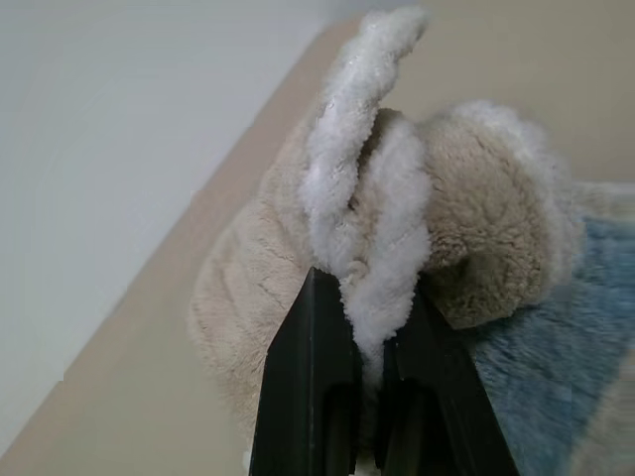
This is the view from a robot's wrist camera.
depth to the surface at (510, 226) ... 0.076 meters
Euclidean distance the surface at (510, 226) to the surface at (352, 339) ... 0.039 meters
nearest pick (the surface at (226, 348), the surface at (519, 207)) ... The surface at (519, 207)
